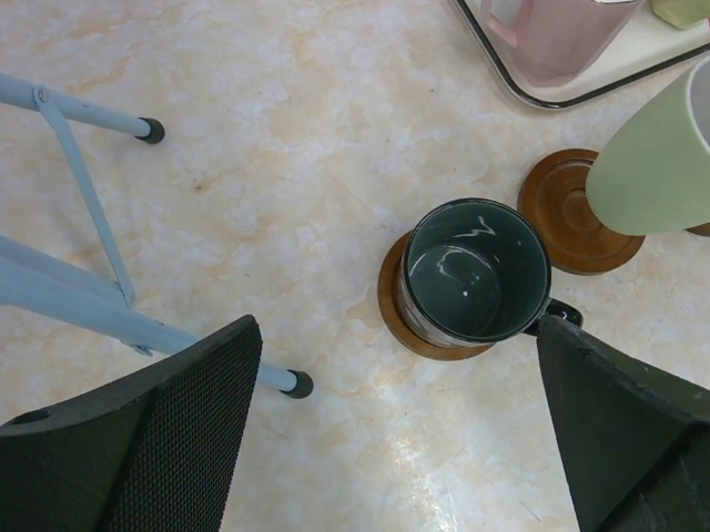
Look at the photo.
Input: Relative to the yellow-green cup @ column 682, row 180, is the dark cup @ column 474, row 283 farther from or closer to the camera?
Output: farther
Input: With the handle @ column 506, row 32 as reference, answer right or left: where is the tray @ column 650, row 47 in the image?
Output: right
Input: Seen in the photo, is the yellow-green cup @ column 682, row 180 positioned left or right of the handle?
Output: right
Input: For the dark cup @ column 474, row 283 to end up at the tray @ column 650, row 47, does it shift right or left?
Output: right
